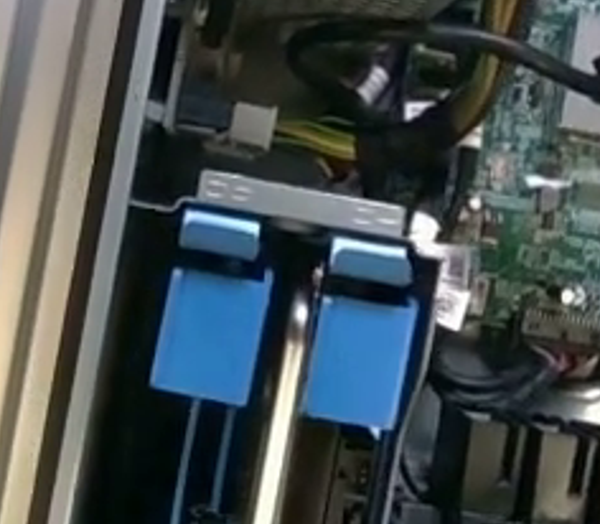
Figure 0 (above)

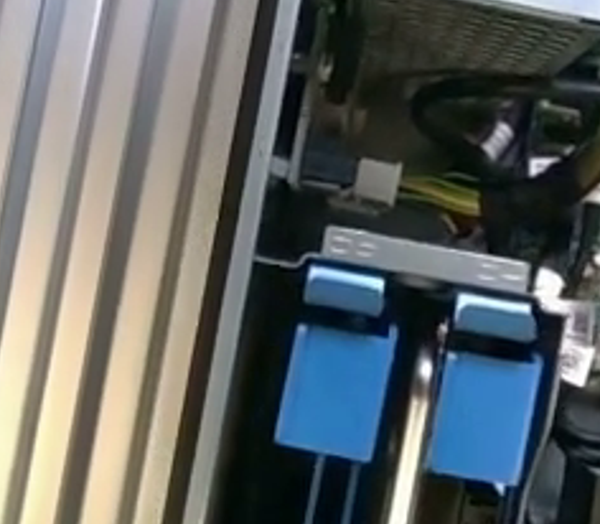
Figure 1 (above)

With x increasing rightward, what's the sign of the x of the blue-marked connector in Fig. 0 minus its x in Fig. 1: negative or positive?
negative
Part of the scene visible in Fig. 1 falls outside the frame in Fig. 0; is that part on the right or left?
left
